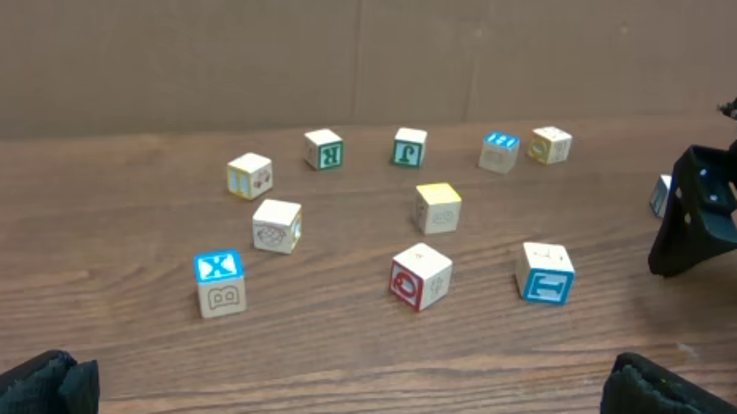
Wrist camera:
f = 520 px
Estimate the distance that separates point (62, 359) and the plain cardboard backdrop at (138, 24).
My estimate is 53.2 centimeters.
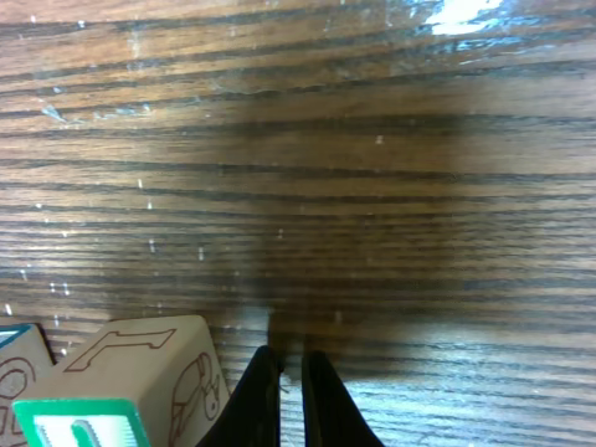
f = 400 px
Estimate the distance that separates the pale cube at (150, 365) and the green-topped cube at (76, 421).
My estimate is 1.6 centimeters.
